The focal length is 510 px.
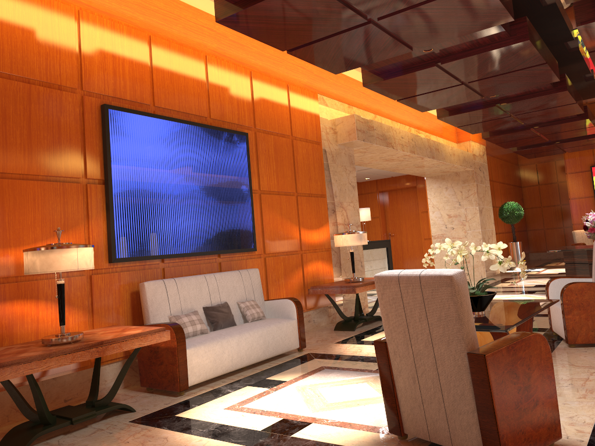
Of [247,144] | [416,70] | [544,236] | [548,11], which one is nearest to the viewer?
[247,144]

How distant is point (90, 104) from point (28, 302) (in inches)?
71.1

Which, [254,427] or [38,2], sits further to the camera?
[38,2]

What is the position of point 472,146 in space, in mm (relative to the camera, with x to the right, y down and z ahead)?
(4509, -1436, 13250)

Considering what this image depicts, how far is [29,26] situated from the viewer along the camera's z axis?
4267 millimetres

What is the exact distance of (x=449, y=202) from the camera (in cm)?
1346

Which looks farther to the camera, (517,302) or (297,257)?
(297,257)

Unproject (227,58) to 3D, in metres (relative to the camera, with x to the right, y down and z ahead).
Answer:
(-0.86, -1.76, 6.31)

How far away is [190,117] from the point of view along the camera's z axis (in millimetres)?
5679

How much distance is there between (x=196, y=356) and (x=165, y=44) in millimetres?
3234

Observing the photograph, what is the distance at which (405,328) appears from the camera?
2.73m

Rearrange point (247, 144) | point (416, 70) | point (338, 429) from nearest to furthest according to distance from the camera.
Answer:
point (338, 429) < point (247, 144) < point (416, 70)

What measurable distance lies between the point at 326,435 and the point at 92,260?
1989 mm

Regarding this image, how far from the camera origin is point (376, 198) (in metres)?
16.1

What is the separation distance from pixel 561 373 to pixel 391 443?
6.15 ft

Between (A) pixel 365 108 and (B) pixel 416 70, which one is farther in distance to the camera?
(A) pixel 365 108

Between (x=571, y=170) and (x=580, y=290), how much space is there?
42.2ft

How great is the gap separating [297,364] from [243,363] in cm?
55

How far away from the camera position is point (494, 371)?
2383 millimetres

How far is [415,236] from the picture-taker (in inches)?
620

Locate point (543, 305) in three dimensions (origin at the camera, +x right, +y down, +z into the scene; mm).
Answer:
(2036, 851, 4260)

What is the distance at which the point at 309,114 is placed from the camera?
25.1ft

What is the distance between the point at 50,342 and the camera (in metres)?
3.46
